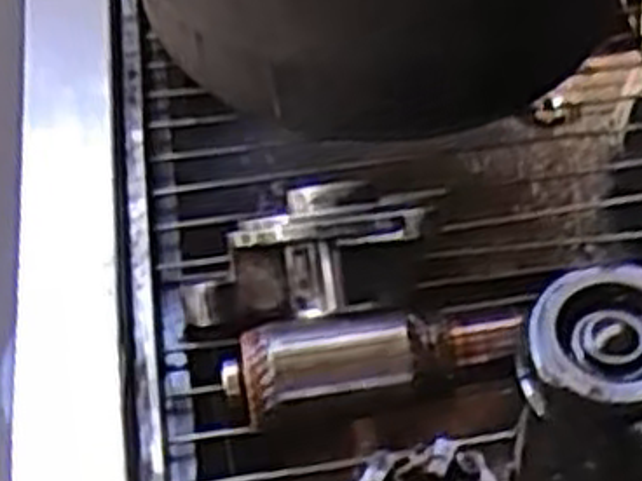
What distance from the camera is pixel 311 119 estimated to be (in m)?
0.656

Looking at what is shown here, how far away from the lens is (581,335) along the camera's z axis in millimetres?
451

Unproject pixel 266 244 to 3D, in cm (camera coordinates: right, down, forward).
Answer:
(-2.4, 0.2, 53.9)

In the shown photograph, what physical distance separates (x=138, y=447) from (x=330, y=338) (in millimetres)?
101

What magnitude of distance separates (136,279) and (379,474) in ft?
0.557

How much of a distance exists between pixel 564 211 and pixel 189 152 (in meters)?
0.209

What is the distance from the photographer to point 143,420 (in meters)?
0.562

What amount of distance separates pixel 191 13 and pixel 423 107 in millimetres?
131

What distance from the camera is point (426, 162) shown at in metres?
0.649

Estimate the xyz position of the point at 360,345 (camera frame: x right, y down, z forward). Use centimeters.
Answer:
(1.8, 4.7, 53.6)

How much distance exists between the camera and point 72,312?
0.723 m

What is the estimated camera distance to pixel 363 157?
65.3cm

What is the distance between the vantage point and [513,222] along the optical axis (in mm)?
613

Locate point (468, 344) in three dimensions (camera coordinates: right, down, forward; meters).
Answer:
(0.067, 0.047, 0.536)

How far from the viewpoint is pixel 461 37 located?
1.953ft

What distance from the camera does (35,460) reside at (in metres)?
0.741
